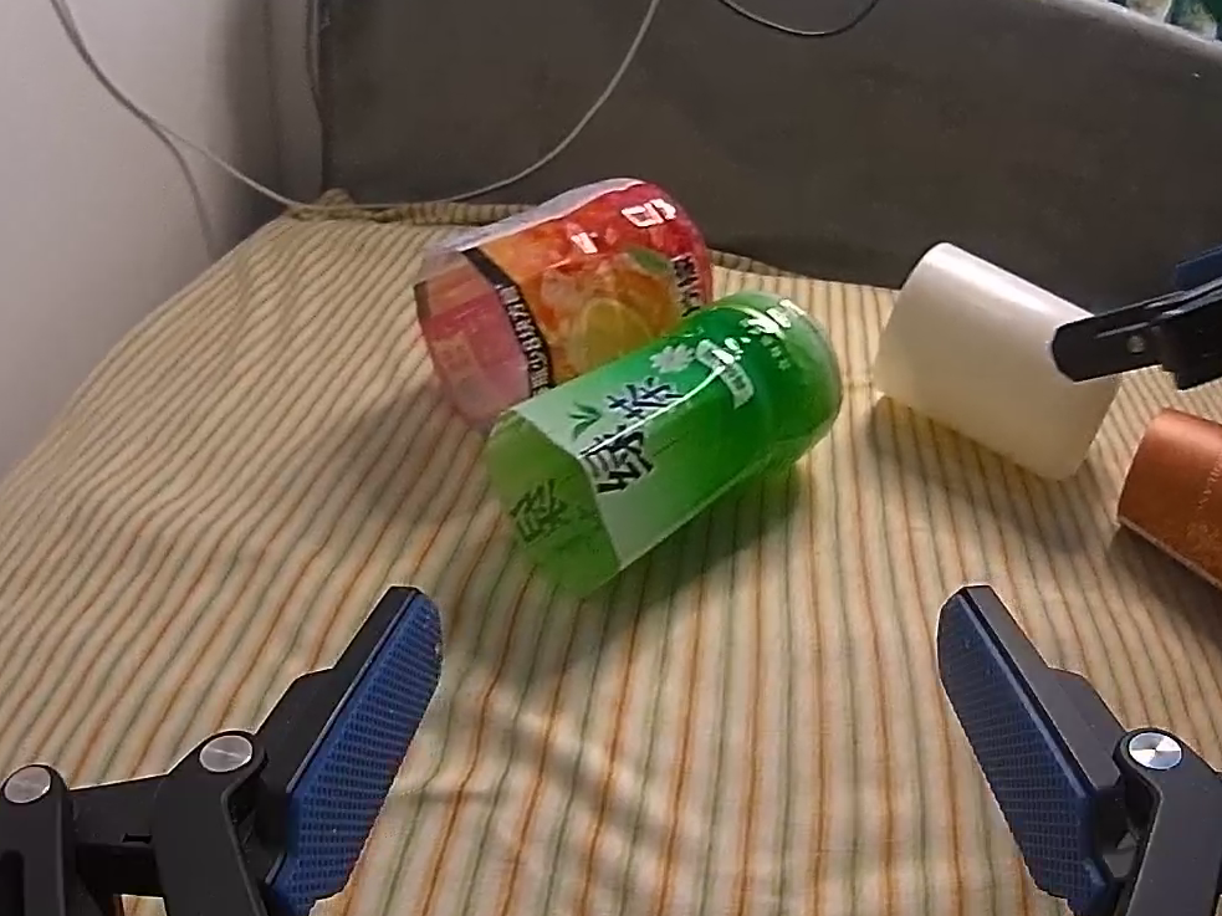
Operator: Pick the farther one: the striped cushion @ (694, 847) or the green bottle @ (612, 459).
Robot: The green bottle is more distant.
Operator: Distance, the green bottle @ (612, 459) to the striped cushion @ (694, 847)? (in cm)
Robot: Looks like 10.5 centimeters.
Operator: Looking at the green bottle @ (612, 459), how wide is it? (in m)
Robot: 0.053 meters wide.
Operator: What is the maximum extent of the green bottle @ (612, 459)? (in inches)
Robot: 4.8 inches, roughly.
